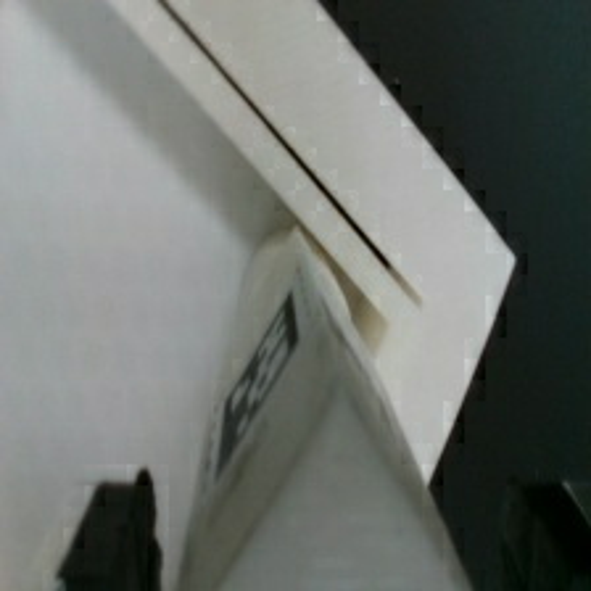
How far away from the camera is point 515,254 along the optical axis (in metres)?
0.149

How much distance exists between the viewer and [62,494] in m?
0.140

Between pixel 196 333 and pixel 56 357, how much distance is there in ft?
0.144

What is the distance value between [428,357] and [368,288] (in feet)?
0.073

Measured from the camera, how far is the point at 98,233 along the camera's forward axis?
5.13 inches

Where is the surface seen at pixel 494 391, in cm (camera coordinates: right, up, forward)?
(7.2, -2.1, 15.5)

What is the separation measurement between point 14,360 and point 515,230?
16.9cm

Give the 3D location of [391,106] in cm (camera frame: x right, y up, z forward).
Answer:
(2.5, 2.8, 11.1)

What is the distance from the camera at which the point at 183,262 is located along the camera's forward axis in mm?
135

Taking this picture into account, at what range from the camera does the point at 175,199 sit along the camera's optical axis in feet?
0.432

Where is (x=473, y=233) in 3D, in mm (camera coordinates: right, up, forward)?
(49, 9, 118)

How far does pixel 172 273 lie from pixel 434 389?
8.4cm

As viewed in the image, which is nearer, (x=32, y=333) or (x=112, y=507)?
(x=112, y=507)

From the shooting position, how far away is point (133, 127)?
0.128 metres

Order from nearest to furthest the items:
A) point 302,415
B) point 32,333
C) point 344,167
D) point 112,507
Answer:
point 302,415, point 112,507, point 344,167, point 32,333

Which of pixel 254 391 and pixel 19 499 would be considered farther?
pixel 19 499

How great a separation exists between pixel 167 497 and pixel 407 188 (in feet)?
0.322

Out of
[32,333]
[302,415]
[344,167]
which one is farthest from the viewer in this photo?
[32,333]

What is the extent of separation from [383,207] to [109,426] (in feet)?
0.319

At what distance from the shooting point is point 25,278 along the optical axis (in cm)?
13.0

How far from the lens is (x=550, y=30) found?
0.459ft

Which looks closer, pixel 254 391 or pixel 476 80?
pixel 254 391

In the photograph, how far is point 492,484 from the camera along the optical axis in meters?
0.160
